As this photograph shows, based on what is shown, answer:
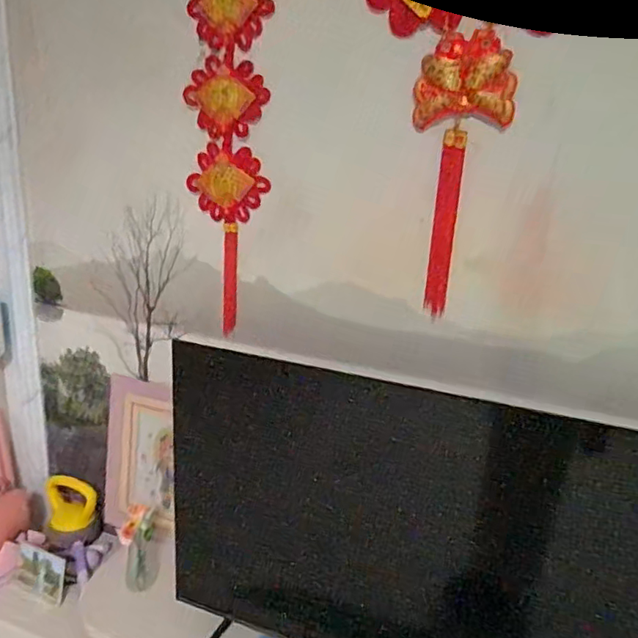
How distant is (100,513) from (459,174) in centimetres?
151.1

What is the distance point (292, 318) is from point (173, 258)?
14.69 inches

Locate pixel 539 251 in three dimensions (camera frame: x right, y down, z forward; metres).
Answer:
(0.500, -0.154, 1.223)

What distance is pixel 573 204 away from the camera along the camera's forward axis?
117.0 centimetres

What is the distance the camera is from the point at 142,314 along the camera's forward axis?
5.208ft

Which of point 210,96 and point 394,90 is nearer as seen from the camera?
point 394,90

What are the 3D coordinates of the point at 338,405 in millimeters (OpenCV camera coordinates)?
(53, 236, 1478)

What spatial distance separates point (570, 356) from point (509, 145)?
0.52 meters

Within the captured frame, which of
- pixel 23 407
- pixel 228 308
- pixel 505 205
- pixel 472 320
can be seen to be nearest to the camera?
pixel 505 205

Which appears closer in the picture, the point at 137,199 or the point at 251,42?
the point at 251,42

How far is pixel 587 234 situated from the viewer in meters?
1.20

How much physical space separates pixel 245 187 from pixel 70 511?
125.3cm

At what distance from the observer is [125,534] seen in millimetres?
1435

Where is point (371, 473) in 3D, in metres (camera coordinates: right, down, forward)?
(0.142, 0.418, 1.460)

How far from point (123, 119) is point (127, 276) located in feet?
1.42

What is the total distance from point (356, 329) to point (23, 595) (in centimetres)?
126.6

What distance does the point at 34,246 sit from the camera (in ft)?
5.47

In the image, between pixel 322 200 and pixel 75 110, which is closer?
pixel 322 200

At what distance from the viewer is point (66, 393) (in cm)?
176.8

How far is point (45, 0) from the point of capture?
144.2 cm

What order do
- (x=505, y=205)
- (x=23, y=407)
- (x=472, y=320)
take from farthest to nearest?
(x=23, y=407) → (x=472, y=320) → (x=505, y=205)

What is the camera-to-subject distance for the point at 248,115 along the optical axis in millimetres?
1318

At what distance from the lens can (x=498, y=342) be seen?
1.32 metres
